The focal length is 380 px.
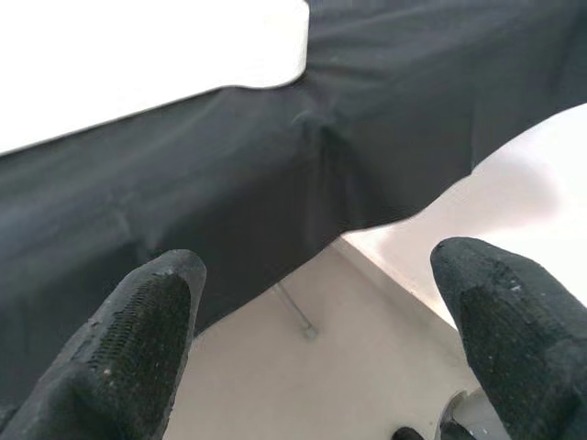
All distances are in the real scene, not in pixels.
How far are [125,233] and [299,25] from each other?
0.168 meters

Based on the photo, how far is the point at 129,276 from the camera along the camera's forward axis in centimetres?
7.9

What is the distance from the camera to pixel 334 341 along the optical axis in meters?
0.880

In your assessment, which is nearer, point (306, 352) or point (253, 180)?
point (253, 180)

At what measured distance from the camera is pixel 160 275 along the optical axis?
7.9cm

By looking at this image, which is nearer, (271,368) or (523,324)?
(523,324)

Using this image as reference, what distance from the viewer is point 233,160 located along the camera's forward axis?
232 millimetres

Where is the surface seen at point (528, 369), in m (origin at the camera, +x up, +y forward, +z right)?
(-0.026, 0.065, 0.040)

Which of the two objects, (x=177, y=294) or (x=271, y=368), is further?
(x=271, y=368)

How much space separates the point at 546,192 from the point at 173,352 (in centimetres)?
59.0

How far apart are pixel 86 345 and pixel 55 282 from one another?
0.155 m

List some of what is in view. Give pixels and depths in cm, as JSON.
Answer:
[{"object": "hanging black cloth", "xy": [274, 183], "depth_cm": 24.5}]

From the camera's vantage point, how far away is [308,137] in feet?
0.813

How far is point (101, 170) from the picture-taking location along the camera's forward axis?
21.9cm

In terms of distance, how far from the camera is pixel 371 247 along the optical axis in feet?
3.029

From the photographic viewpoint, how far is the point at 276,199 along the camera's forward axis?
251 millimetres

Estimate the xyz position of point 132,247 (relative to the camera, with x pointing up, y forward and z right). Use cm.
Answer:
(-1.6, 20.0, -8.9)

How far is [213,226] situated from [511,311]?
7.14 inches
